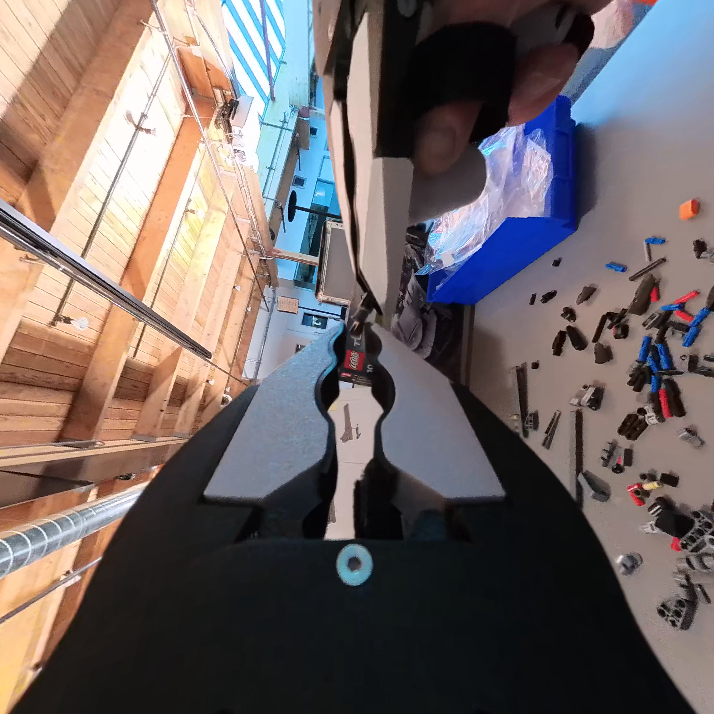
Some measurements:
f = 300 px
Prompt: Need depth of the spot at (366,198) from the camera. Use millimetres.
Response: It's roughly 117 mm from the lens.

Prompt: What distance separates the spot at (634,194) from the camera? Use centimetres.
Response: Looks like 32.4 cm.

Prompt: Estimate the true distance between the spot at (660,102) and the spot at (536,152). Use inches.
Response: approx 4.5 in

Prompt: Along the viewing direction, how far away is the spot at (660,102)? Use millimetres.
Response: Close to 314 mm.

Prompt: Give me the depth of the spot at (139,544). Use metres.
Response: Around 0.055 m.

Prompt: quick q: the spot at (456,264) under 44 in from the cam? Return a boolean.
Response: True

